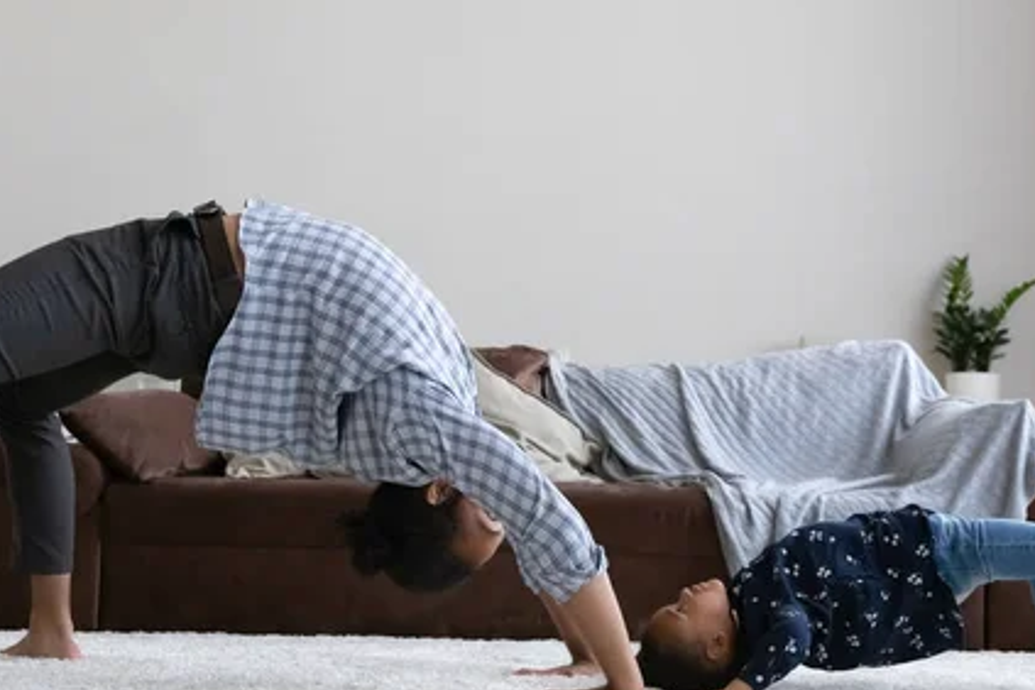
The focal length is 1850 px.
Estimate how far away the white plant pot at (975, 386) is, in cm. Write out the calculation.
Edges: (944, 384), (1000, 387)
Actual span ≈ 18.9 cm
Span in the image = √((1000 - 944)² + (387 - 384)²) = 56 px
Distance = focal length · actual span / span in the image = 1850 · 18.9 / 56 = 624.4 cm
